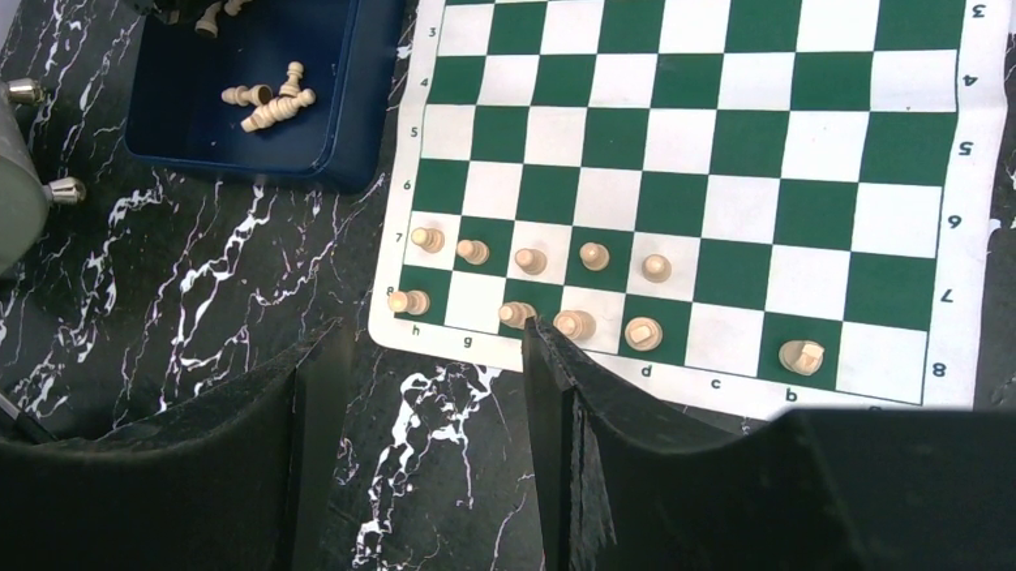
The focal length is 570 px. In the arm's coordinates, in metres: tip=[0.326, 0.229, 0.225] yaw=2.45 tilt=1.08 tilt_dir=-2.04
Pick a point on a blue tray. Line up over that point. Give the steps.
Blue tray: pixel (322, 17)
Going straight down, the gripper lands at: (578, 343)
Offset right in the picture ~ -0.183 m
Offset up in the picture ~ 0.249 m
Picture right, in the arm's axes = (cos(yaw), sin(yaw)) = (cos(2.45), sin(2.45)) = (-0.770, 0.638)
Picture up, in the arm's axes = (-sin(yaw), cos(yaw)) = (-0.638, -0.770)
Move = offset right * picture right + offset up * picture up = -0.183 * (-0.770, 0.638) + 0.249 * (-0.638, -0.770) = (-0.018, -0.308) m
Goal = tip + move = (0.326, 0.229) + (-0.018, -0.308) = (0.308, -0.079) m
Length of the move = sqrt((-0.018)**2 + (-0.308)**2) = 0.309 m
Lined up before moving (within 0.02 m)? 0.309 >= 0.02, so no
